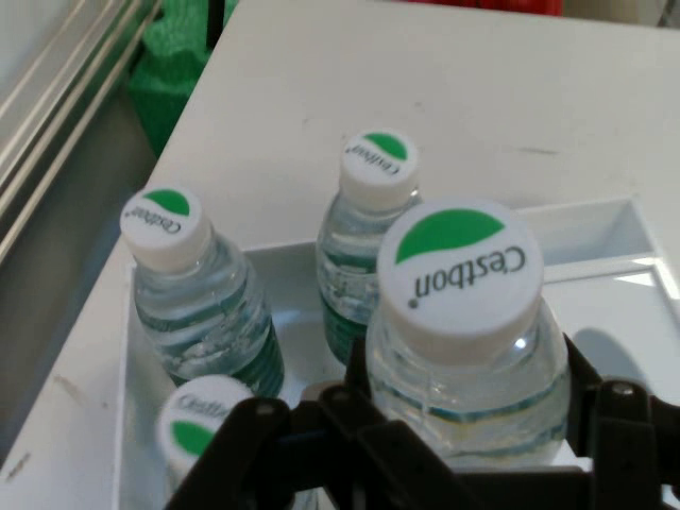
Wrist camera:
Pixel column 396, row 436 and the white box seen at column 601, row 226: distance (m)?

Close to 0.32 m.

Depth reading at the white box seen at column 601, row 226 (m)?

0.39 m.

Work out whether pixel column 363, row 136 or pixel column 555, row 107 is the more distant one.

Farther: pixel column 555, row 107

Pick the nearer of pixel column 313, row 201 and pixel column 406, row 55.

The nearer one is pixel column 313, row 201.

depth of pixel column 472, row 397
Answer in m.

It's about 0.15 m away.

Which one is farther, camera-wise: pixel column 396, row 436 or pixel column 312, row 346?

Looks like pixel column 312, row 346.

